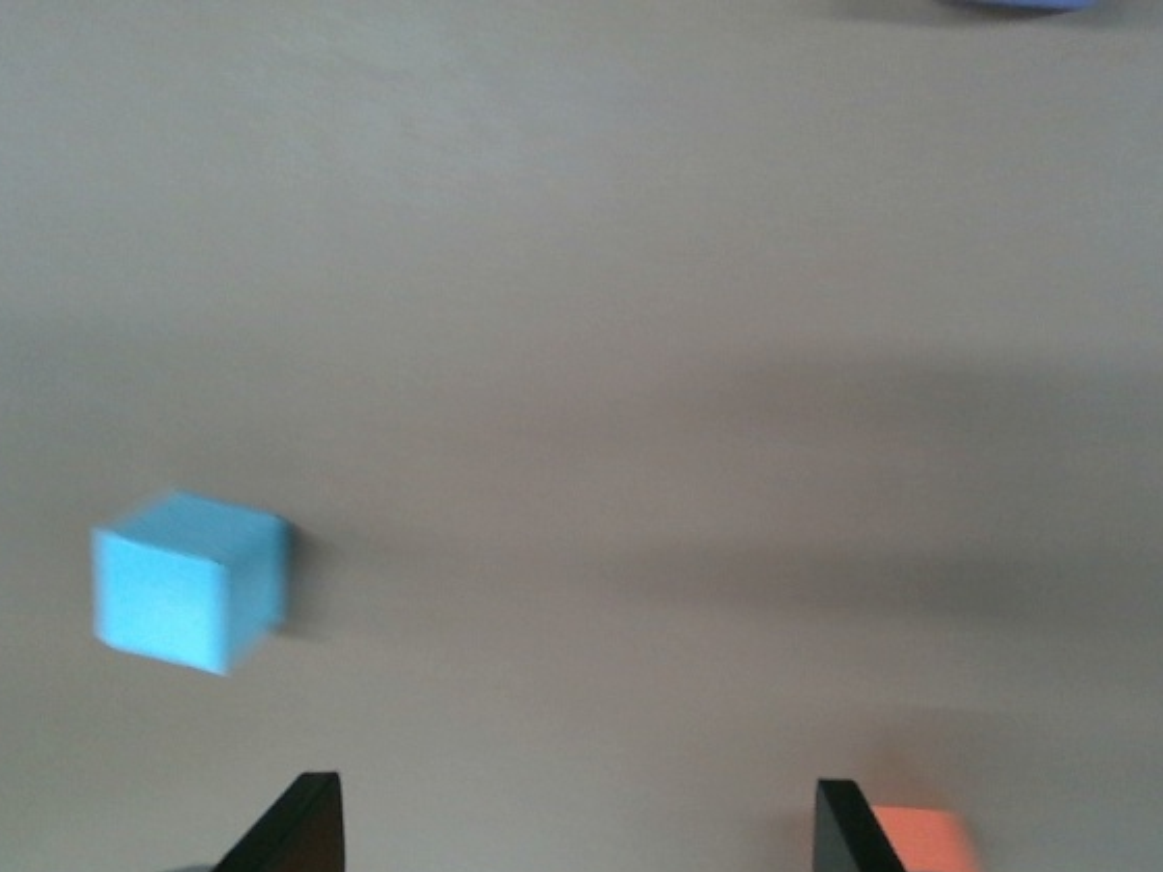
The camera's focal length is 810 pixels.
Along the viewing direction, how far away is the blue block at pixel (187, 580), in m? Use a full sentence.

From the lens, the blue block at pixel (187, 580) is about 0.373m away.

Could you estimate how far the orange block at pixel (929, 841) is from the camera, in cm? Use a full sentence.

Relative to the camera, the orange block at pixel (929, 841) sits at a depth of 42.7cm.

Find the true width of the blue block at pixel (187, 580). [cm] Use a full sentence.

In reality, the blue block at pixel (187, 580) is 9.7cm wide.

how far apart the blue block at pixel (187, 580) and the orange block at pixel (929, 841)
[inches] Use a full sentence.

distance from the blue block at pixel (187, 580) to the orange block at pixel (929, 841) is roughly 15.6in

